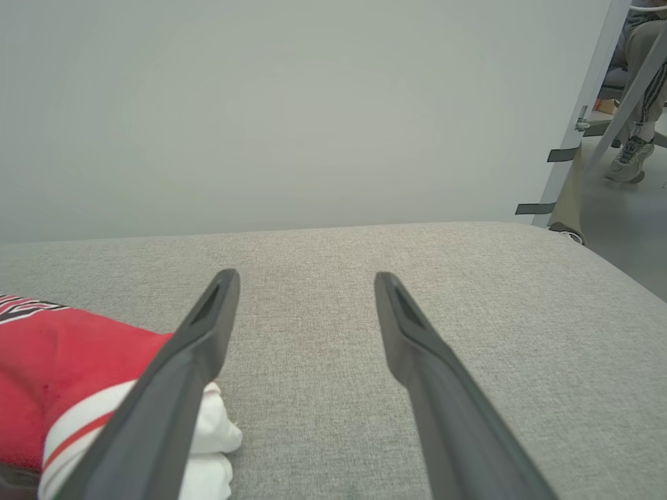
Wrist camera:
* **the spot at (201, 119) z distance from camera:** 19.3 inches
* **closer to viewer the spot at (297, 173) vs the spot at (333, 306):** the spot at (333, 306)
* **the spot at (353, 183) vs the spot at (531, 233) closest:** the spot at (531, 233)
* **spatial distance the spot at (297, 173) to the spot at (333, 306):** 13.1 inches
